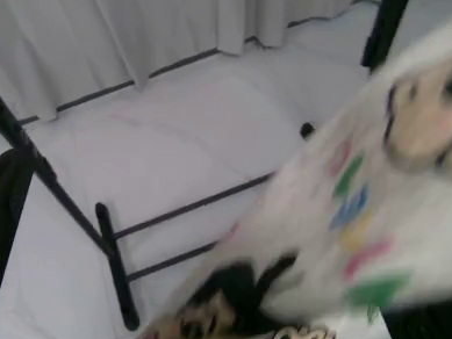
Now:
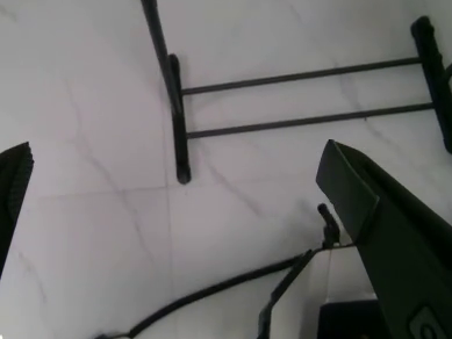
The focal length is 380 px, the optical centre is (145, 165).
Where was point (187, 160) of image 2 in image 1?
[132, 304]
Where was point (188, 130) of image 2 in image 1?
[128, 272]
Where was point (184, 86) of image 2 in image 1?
[115, 230]
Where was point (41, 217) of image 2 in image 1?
out of view
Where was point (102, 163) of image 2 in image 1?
[47, 328]
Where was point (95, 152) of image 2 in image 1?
[38, 318]
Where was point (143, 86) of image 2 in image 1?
[77, 238]
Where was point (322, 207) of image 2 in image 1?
hidden
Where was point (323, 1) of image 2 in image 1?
[222, 127]
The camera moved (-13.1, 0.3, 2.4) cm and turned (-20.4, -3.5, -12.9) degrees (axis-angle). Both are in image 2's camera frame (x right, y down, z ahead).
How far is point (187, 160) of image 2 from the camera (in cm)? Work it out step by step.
Same point in image 1: (132, 304)
Lens distortion: small
Corrected for the turn = (132, 304) rotated by (20.4, 3.5, 12.9) degrees = (141, 160)
Shift in x = 141 - 187 = -46 px
Pixels from centre = 141 - 145 = -4 px
Depth = (focal length · move right - pixels from centre · move ahead) / shift = (380 · (-13.1) - (-4) · 2.4) / (-46) = (-4978 - (-9.6)) / (-46) = -4968.4 / (-46) = 108.0 cm
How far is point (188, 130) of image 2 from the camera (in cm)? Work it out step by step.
Same point in image 1: (128, 272)
Lens distortion: small
Corrected for the turn = (128, 272) rotated by (20.4, 3.5, 12.9) degrees = (144, 131)
Shift in x = 144 - 188 = -44 px
Pixels from centre = 144 - 145 = -1 px
Depth = (focal length · move right - pixels from centre · move ahead) / shift = (380 · (-13.1) - (-1) · 2.4) / (-44) = (-4978 - (-2.4)) / (-44) = -4975.6 / (-44) = 113.1 cm
